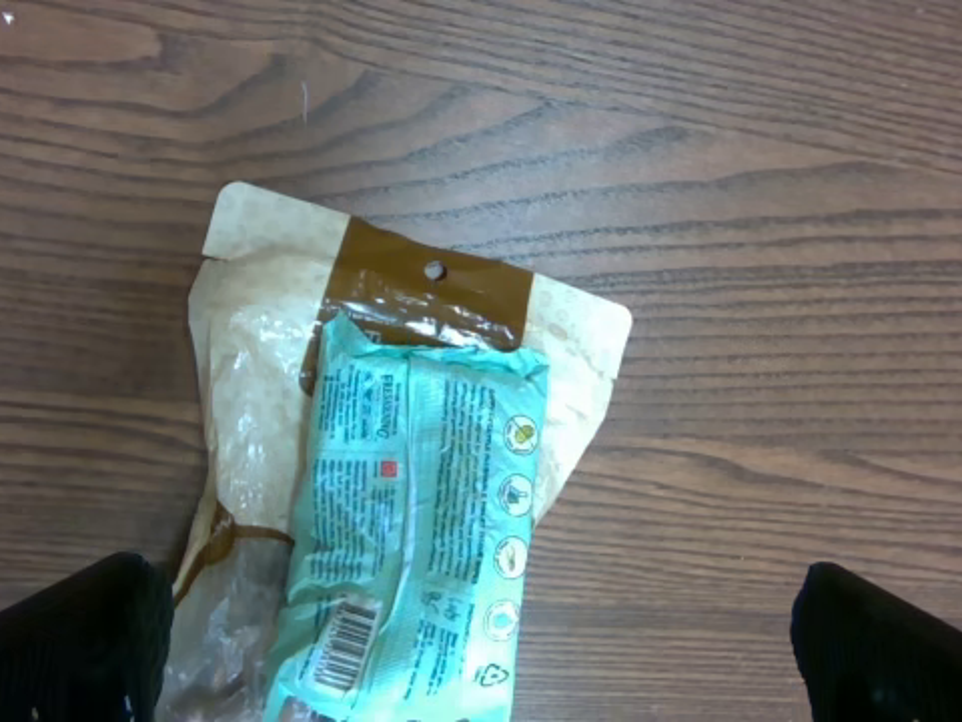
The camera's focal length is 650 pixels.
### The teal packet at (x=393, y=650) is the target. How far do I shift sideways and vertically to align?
Left 23 mm; down 93 mm

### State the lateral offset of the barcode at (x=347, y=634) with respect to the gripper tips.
Left 37 mm

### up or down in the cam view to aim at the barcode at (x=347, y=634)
Down

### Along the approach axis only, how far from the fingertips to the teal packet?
68 mm

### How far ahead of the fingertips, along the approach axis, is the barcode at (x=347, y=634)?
70 mm

